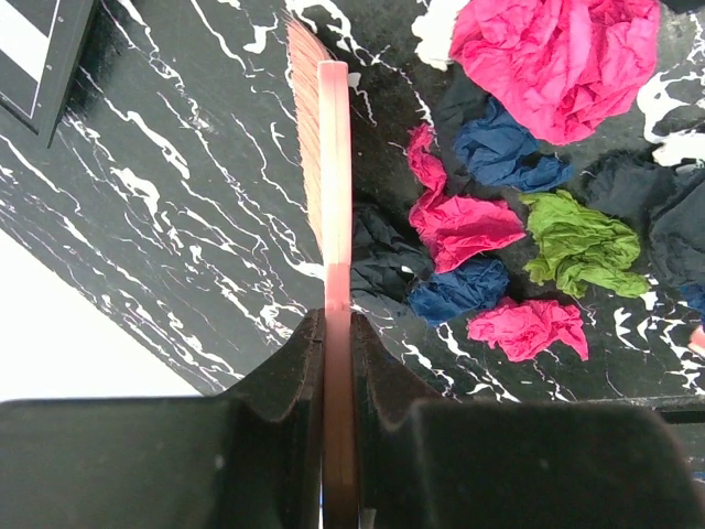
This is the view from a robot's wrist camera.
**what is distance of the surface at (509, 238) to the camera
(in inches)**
8.5 in.

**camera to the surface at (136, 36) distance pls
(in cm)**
22.9 cm.

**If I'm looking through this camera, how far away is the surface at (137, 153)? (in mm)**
291 mm.

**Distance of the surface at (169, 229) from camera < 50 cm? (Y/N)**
Y.

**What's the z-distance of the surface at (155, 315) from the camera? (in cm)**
44.9 cm.

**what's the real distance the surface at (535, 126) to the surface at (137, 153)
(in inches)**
9.9 in.

